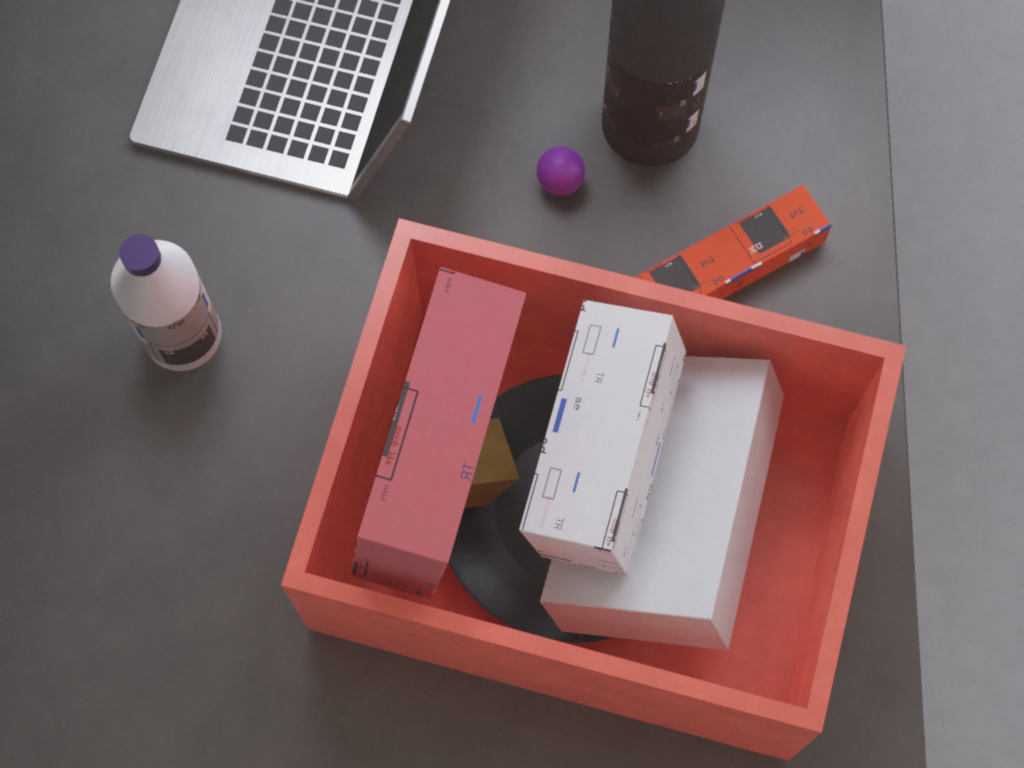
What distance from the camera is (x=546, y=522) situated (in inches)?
50.40

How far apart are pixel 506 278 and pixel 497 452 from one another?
13.9 cm

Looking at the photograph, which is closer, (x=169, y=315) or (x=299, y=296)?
(x=169, y=315)

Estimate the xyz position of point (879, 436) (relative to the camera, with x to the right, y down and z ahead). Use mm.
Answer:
(273, 39, 1324)

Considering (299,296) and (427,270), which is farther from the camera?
(299,296)

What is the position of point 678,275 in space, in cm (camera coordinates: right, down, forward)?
(14.1, -9.2, 150.8)

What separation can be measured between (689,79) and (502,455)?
1.112 feet

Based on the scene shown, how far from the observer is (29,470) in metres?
1.497

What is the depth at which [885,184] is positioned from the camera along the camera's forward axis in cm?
157.5

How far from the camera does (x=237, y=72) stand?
160.2 centimetres

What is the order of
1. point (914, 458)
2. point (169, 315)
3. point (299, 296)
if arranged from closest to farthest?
point (169, 315), point (299, 296), point (914, 458)

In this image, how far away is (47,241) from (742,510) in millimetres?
660

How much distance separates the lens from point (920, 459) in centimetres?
238.7

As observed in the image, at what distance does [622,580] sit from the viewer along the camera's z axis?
132.9 centimetres

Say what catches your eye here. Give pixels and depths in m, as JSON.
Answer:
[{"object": "ball", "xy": [560, 170], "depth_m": 1.537}, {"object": "bottle", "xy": [165, 303], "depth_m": 1.398}]

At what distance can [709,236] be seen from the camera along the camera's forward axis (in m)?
1.520

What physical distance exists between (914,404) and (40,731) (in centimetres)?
137.2

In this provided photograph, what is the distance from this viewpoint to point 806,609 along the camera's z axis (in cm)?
144.1
